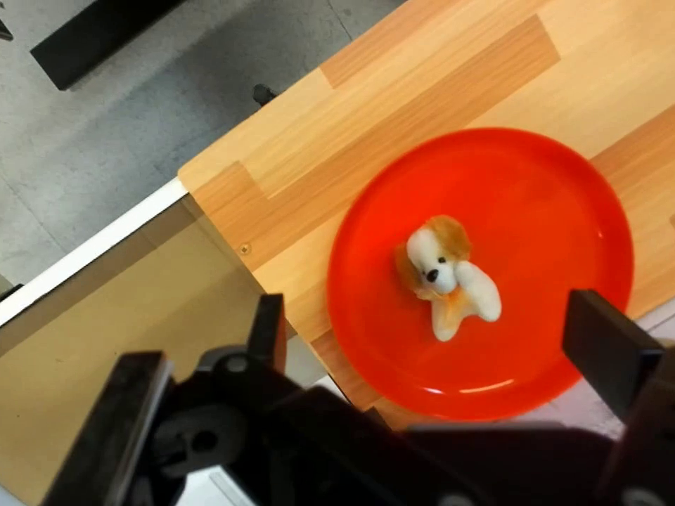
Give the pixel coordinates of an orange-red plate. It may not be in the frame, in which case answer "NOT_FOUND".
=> 544,204
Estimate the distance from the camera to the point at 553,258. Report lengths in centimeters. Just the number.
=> 30.4
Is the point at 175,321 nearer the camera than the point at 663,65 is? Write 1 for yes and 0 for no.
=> 0
